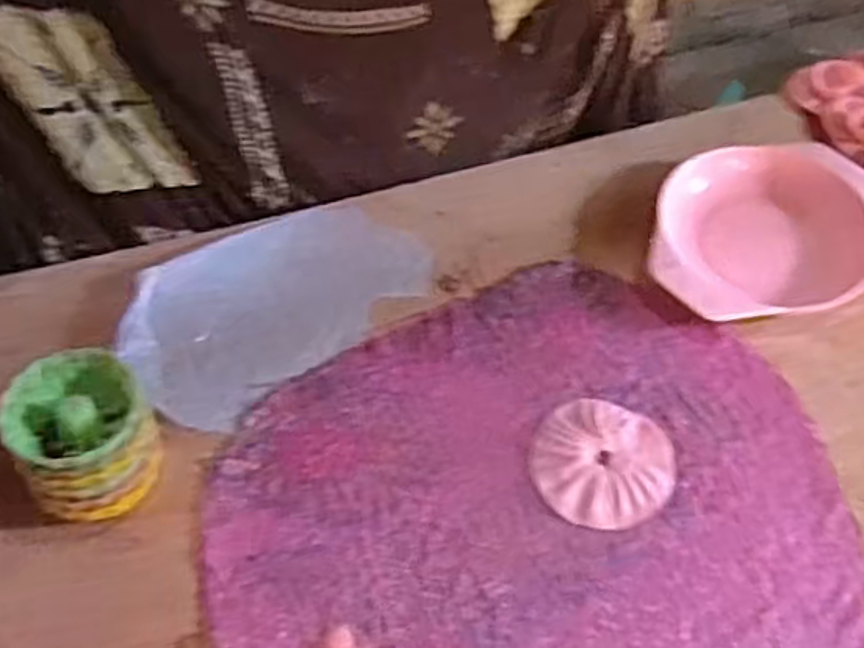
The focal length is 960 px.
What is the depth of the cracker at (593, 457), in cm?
54.6
